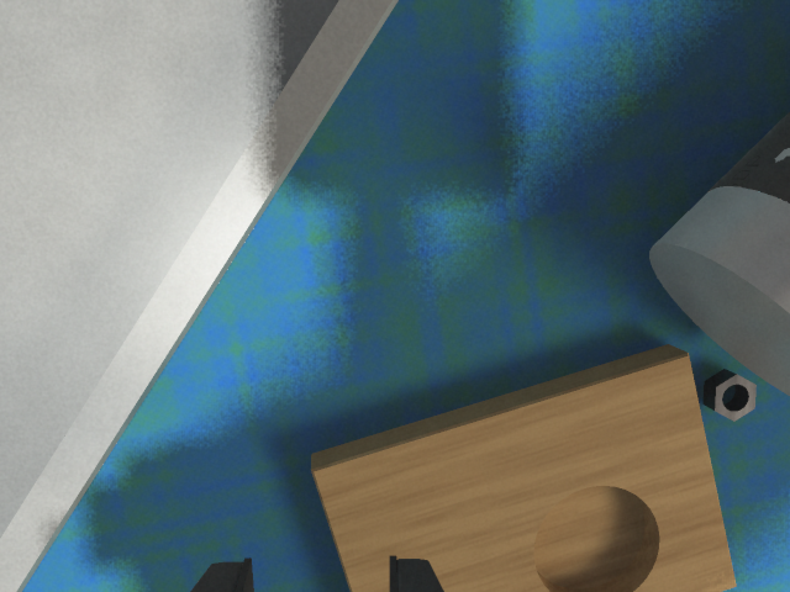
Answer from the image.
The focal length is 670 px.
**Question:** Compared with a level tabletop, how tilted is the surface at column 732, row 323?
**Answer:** Approx. 90 deg

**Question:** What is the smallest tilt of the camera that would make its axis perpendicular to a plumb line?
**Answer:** Approx. 79 deg

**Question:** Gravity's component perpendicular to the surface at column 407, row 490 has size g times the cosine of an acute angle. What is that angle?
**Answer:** Approx. 0 deg

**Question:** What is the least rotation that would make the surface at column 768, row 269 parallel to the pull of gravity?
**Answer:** Approx. 47 deg

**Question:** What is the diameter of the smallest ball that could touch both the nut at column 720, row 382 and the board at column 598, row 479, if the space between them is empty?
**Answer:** Approx. 0.5cm

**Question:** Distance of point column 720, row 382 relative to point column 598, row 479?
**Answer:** Approx. 3.6cm

